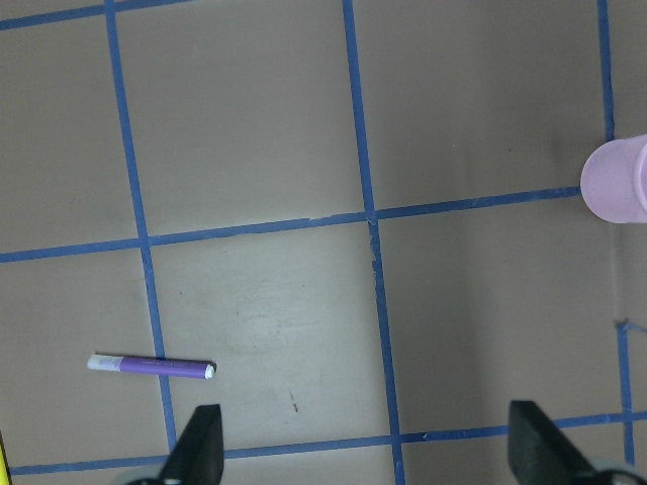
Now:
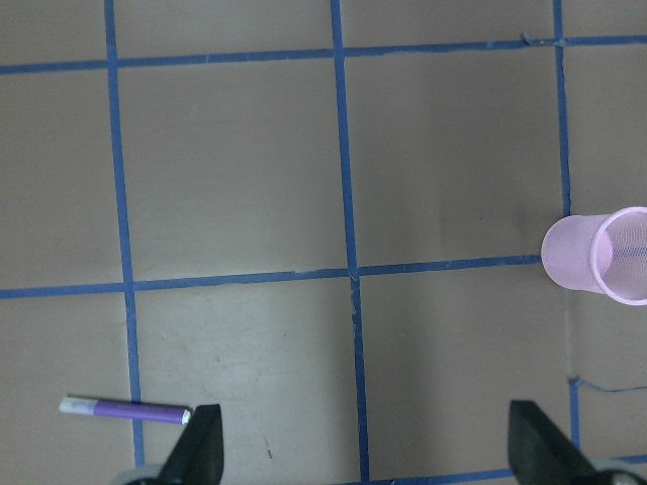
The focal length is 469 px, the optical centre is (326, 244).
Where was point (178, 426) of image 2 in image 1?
[202, 380]
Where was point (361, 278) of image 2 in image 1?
[380, 222]
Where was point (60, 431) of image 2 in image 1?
[90, 387]
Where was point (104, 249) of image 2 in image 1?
[117, 205]
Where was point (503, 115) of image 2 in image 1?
[533, 31]
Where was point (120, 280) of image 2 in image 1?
[135, 235]
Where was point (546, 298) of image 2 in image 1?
[588, 234]
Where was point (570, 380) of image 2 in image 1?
[618, 324]
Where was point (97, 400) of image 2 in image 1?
[123, 357]
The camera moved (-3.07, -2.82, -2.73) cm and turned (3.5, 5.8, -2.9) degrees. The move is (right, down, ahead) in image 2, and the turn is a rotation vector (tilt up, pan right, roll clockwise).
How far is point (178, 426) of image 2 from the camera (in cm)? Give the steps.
Match in image 1: (202, 380)
Lens distortion: small
Without the rotation = (202, 380) rotated by (-3.5, -5.8, 2.9) degrees = (139, 409)
Disparity in x = 139 − 178 = -39 px
Pixels from centre = 139 − 326 = -187 px
Depth = (focal length × move right − pixels from centre × move ahead) / disparity = (469 × (-3.07) − (-187) × (-2.73)) / (-39) = (-1439.83 − 510.51) / (-39) = -1950.34 / (-39) = 50.0 cm
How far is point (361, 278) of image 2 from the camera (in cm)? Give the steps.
Match in image 1: (380, 222)
Lens distortion: small
Without the rotation = (380, 222) rotated by (-3.5, -5.8, 2.9) degrees = (333, 252)
Disparity in x = 333 − 361 = -28 px
Pixels from centre = 333 − 326 = 7 px
Depth = (focal length × move right − pixels from centre × move ahead) / disparity = (469 × (-3.07) − 7 × (-2.73)) / (-28) = (-1439.83 − (-19.11)) / (-28) = -1420.72 / (-28) = 50.7 cm
